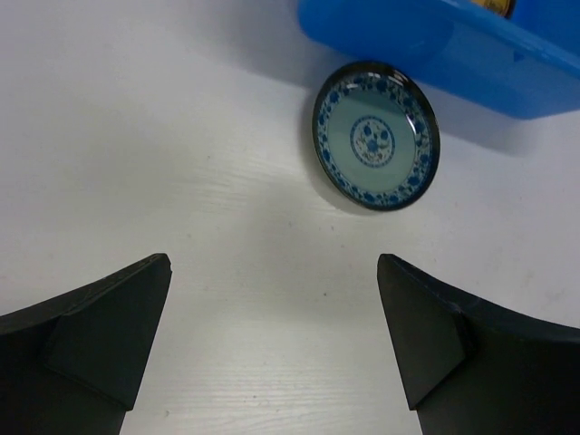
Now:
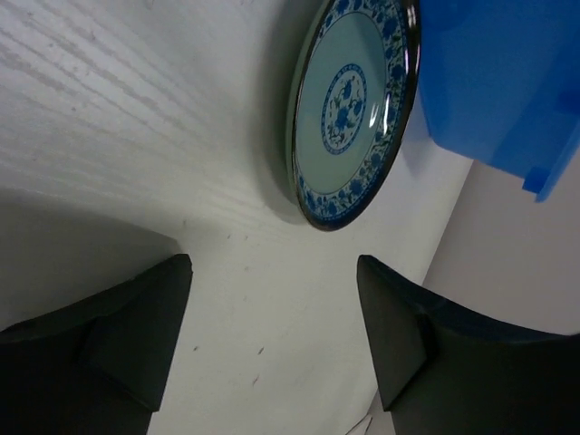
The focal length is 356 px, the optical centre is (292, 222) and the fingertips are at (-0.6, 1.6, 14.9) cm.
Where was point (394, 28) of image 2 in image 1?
[385, 83]
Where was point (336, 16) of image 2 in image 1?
[334, 104]
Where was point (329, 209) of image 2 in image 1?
[390, 199]
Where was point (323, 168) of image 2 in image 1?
[373, 177]
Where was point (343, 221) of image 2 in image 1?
[405, 203]
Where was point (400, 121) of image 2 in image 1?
[430, 127]
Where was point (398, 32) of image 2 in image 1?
[390, 83]
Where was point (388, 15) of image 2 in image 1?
[375, 82]
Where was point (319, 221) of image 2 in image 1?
[379, 207]
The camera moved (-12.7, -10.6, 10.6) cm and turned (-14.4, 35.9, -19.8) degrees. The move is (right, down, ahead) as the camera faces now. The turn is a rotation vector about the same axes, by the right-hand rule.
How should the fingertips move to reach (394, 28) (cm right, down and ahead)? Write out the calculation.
Match in image 1: (385, 83)
Lens distortion: small
Corrected for the turn = (385, 83) rotated by (14.4, -35.9, 19.8) degrees = (221, -27)
Parallax in x = 221 − 394 = -173 px
Pixels from centre = 221 − 292 = -71 px
Depth = (focal length × move right − pixels from centre × move ahead) / parallax = (356 × (-12.7) − (-71) × 10.6) / (-173) = (-4521.2 − (-752.6)) / (-173) = -3768.6 / (-173) = 21.8 cm
Right of the camera ≈ 6.4 cm
Down from the camera ≈ -12.0 cm
From the fingertips = (right, down, depth) − fingertips = (6.4, -12.0, 21.8) − (-0.6, 1.6, 14.9) = (7.0, -13.6, 6.9) cm
If I closed now, would that point be between the fingertips? no
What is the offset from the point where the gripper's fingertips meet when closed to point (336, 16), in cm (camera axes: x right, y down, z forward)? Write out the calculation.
Match in image 1: (334, 104)
Lens distortion: small
Corrected for the turn = (334, 104) rotated by (14.4, -35.9, 19.8) degrees = (157, -43)
Parallax in x = 157 − 336 = -179 px
Pixels from centre = 157 − 292 = -135 px
Depth = (focal length × move right − pixels from centre × move ahead) / parallax = (356 × (-12.7) − (-135) × 10.6) / (-179) = (-4521.2 − (-1431)) / (-179) = -3090.2 / (-179) = 17.3 cm
Right of the camera = (x − centre x) × depth / focal length = (336 − 292) × 17.3 / 356 = 2.1 cm
Down from the camera = (y − centre y) × depth / focal length = (16 − 222) × 17.3 / 356 = -10.0 cm
From the fingertips = (right, down, depth) − fingertips = (2.1, -10.0, 17.3) − (-0.6, 1.6, 14.9) = (2.7, -11.6, 2.4) cm
If I closed now, would that point be between the fingertips? no
